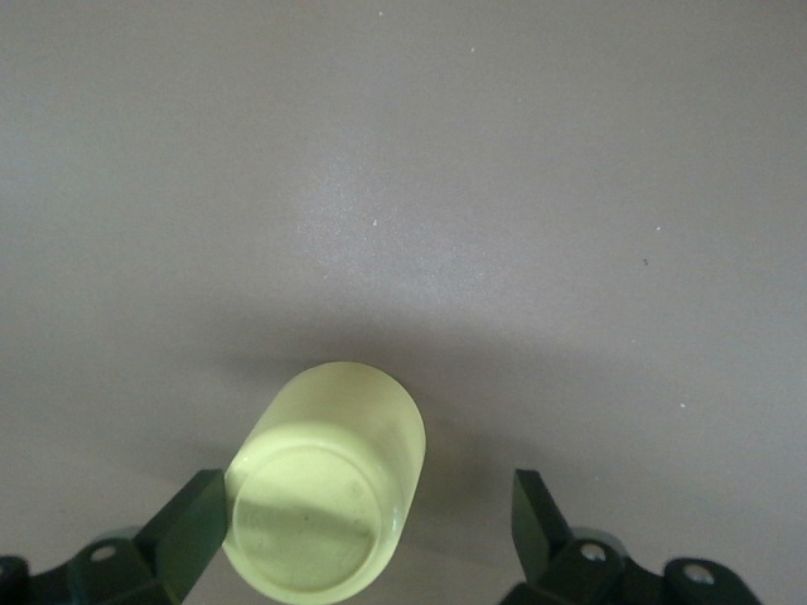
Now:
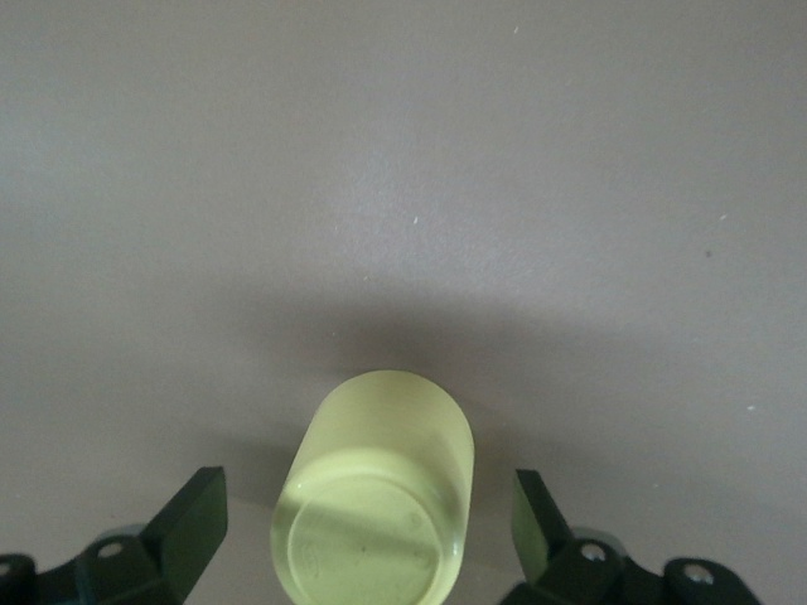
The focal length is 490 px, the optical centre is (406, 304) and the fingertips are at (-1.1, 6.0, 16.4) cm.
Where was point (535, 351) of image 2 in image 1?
[485, 349]
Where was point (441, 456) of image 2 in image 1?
[388, 436]
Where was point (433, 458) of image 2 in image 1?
[378, 435]
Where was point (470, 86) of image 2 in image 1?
[429, 98]
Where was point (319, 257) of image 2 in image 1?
[281, 255]
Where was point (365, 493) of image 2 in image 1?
[312, 463]
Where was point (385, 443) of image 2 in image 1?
[333, 419]
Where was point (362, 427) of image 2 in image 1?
[313, 406]
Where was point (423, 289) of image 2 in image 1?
[380, 288]
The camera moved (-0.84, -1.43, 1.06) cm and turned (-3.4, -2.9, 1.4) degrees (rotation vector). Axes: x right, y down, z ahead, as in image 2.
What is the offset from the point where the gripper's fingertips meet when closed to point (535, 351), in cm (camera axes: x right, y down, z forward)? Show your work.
Same point in image 1: (485, 349)
Lens distortion: small
With the camera's turn undone = (485, 349) rotated by (3.4, 2.9, -1.4) degrees = (511, 318)
Parallax in y = 318 - 351 = -33 px
Pixels from centre = 318 - 304 = 14 px
Depth = (focal length · move down - pixels from centre · move ahead) / parallax = (490 · (-1.43) - 14 · 1.06) / (-33) = (-700.7 - 14.84) / (-33) = -715.54 / (-33) = 21.7 cm
Right of the camera = (x - centre x) · depth / focal length = (535 - 406) · 21.7 / 490 = 5.7 cm
Down from the camera = (y - centre y) · depth / focal length = (351 - 304) · 21.7 / 490 = 2.1 cm
Offset = (right, down, depth) - fingertips = (5.7, 2.1, 21.7) - (-1.1, 6.0, 16.4) = (6.8, -3.9, 5.3) cm
Would closing now pinch that exact spot? no
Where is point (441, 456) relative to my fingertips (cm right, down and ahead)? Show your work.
Same point in image 1: (388, 436)
Lens distortion: small
With the camera's turn undone = (388, 436) rotated by (3.4, 2.9, -1.4) degrees = (416, 405)
Parallax in y = 405 - 456 = -51 px
Pixels from centre = 405 - 304 = 101 px
Depth = (focal length · move down - pixels from centre · move ahead) / parallax = (490 · (-1.43) - 101 · 1.06) / (-51) = (-700.7 - 107.06) / (-51) = -807.76 / (-51) = 15.8 cm
Right of the camera = (x - centre x) · depth / focal length = (441 - 406) · 15.8 / 490 = 1.1 cm
Down from the camera = (y - centre y) · depth / focal length = (456 - 304) · 15.8 / 490 = 4.9 cm
Offset = (right, down, depth) - fingertips = (1.1, 4.9, 15.8) - (-1.1, 6.0, 16.4) = (2.2, -1.1, -0.6) cm
Would closing now pinch that exact spot? maybe
